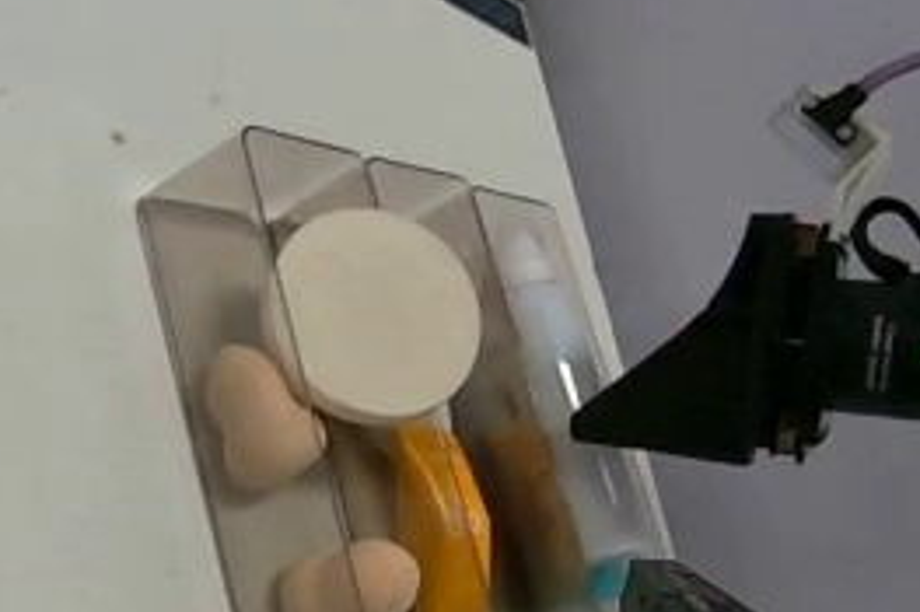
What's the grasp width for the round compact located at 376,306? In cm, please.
Side to side, the width of the round compact located at 376,306 is about 8.7 cm.
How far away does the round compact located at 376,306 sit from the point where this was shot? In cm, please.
The depth of the round compact located at 376,306 is 54.0 cm.
